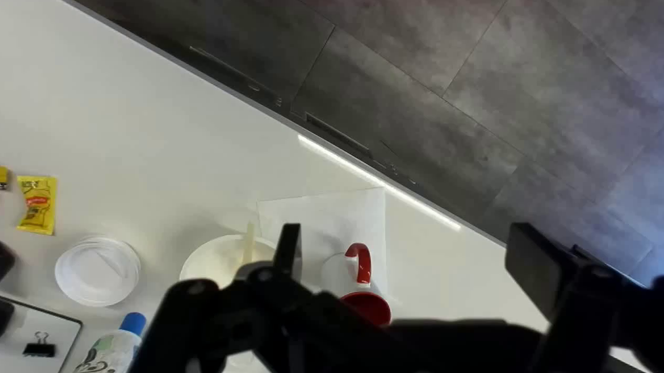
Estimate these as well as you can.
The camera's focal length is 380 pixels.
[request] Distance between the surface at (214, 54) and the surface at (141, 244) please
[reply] 783 mm
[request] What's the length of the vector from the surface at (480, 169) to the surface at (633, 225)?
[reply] 779 mm
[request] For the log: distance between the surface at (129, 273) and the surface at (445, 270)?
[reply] 465 mm
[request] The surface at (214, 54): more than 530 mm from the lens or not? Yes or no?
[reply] Yes
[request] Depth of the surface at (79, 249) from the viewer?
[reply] 494 mm
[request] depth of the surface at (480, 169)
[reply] 1411 mm
